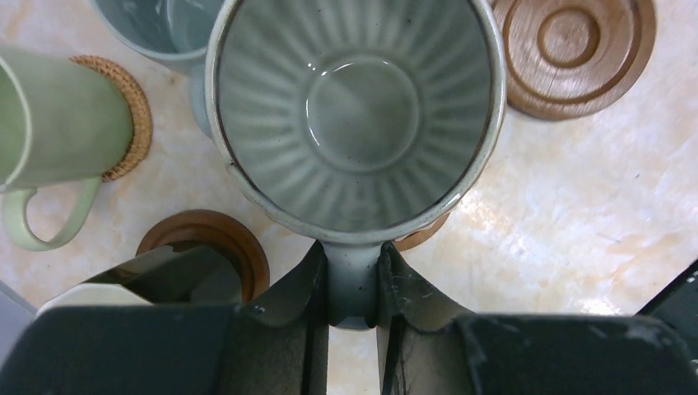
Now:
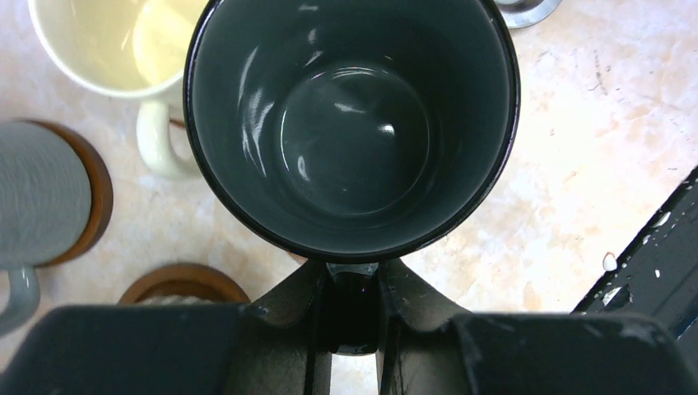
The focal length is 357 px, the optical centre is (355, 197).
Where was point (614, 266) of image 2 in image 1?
out of view
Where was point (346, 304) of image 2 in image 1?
moved
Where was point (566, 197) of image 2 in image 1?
out of view
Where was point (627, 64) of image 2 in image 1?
out of view
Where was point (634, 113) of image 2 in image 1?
out of view
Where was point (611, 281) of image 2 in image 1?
out of view
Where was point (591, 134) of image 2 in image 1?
out of view
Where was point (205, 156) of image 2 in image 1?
moved
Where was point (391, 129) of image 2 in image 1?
out of view
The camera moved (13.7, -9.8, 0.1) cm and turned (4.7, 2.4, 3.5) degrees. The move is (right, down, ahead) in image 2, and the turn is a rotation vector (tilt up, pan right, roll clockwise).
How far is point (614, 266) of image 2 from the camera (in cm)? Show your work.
Same point in image 1: out of view, so can't triangulate
Depth by eye ~ 25.9 cm
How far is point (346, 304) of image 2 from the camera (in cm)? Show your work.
Same point in image 1: it moved, so can't triangulate
Depth by eye ~ 11.4 cm
